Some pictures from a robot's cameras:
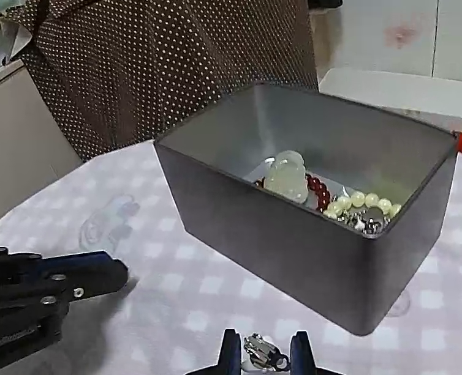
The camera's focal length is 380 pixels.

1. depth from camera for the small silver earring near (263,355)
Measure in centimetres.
roughly 12.2 centimeters
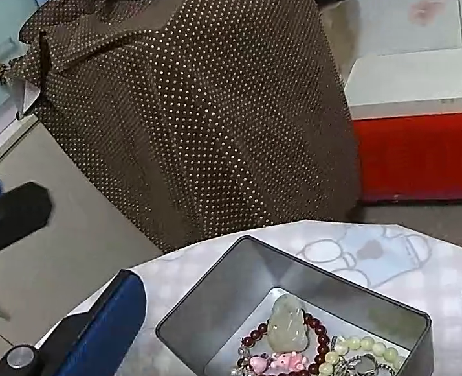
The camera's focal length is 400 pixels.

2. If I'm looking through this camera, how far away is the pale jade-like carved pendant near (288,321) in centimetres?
roughly 27.3 centimeters
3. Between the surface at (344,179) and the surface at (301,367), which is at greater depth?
the surface at (344,179)
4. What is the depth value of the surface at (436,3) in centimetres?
roughly 99.4 centimeters
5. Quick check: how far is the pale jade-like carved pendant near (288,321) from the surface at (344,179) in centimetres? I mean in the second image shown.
roughly 78.5 centimeters
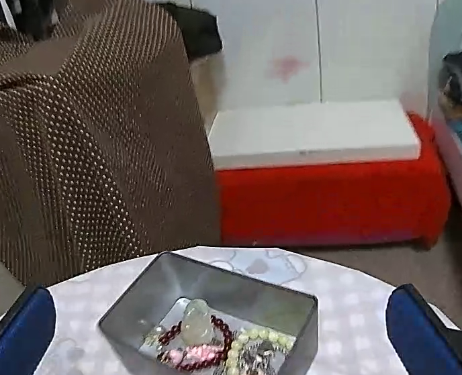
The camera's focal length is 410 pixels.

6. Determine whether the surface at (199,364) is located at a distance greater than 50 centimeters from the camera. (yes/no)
no
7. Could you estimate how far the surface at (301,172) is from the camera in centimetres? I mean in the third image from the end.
roughly 25.1 centimeters
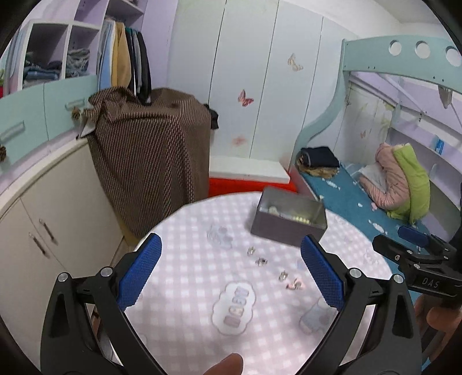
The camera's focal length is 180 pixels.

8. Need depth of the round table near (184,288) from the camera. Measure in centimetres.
roughly 23.6 centimeters
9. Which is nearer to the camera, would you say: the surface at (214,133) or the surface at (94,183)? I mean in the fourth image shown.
the surface at (94,183)
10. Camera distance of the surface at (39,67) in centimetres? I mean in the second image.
roughly 80.0 centimeters
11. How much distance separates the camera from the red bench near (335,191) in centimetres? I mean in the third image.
roughly 115.7 centimeters
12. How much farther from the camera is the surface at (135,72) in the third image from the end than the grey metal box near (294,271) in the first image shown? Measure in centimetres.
46.4 centimeters
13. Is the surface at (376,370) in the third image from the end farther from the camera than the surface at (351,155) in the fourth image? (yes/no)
no
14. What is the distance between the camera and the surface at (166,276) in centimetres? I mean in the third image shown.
roughly 36.5 centimeters
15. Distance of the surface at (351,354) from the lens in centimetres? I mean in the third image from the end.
roughly 24.0 centimeters
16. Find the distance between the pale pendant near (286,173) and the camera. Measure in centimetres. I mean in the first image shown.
roughly 25.5 centimeters
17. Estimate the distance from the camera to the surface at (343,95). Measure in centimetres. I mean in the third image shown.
roughly 135.6 centimeters
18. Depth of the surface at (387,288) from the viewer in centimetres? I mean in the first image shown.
roughly 15.2 centimeters
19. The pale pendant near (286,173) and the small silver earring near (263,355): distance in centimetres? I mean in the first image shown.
roughly 15.1 centimeters
